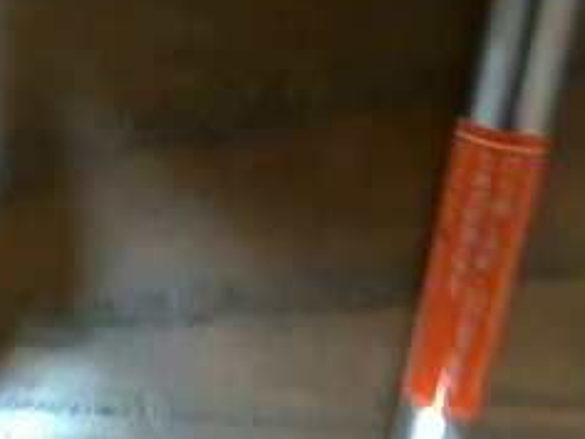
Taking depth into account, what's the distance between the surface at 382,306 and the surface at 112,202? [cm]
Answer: 3.7 cm
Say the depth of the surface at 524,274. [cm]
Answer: 10.5 cm
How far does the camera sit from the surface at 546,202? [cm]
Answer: 10.3 cm
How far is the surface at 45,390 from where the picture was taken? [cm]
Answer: 10.8 cm
